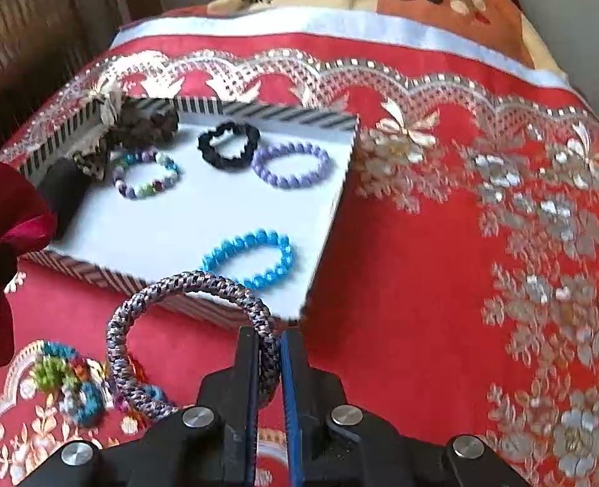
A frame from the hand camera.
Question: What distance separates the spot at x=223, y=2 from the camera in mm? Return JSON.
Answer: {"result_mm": 506}

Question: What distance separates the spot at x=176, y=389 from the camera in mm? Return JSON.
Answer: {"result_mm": 228}

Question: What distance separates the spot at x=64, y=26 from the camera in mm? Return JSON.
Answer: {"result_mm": 594}

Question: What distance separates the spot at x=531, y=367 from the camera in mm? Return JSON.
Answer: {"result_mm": 229}

